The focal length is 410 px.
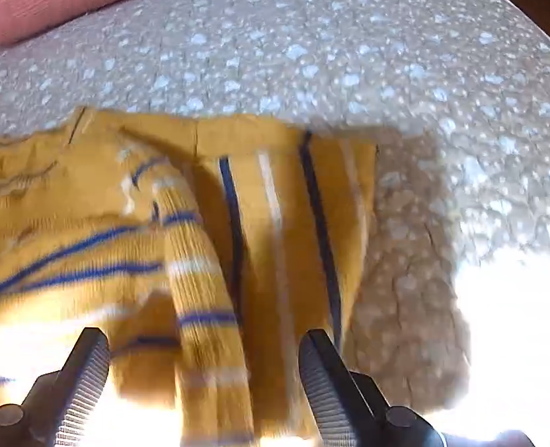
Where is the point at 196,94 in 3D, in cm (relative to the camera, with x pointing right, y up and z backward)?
(-5.8, 9.9, -29.7)

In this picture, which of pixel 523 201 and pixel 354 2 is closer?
pixel 523 201

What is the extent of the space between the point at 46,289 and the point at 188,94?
0.192 m

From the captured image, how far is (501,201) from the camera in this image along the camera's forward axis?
0.195m

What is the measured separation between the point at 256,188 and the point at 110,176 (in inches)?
3.01

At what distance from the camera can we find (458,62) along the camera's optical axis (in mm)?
268

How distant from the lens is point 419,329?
16.7 centimetres

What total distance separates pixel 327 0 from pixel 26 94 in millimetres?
325

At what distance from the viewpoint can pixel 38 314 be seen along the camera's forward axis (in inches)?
6.09

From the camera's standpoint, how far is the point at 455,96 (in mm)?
245

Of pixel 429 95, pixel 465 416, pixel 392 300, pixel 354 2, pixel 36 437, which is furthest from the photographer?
pixel 354 2

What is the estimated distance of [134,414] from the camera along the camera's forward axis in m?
0.136

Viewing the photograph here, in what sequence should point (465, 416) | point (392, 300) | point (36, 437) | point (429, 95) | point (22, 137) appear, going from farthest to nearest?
point (22, 137) > point (429, 95) > point (392, 300) > point (465, 416) > point (36, 437)

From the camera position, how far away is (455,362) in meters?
0.154

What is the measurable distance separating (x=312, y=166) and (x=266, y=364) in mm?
98

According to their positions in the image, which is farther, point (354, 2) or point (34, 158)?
point (354, 2)

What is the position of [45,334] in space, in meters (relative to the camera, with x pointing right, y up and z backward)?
(-0.098, -0.049, -0.151)

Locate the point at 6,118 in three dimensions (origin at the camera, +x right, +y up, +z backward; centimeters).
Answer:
(-27.1, 11.1, -34.1)

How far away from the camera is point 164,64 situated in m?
0.325

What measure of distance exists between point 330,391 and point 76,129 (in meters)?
0.252

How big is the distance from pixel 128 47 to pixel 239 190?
0.254m

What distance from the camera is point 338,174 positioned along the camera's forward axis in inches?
7.76

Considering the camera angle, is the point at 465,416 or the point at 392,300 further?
the point at 392,300
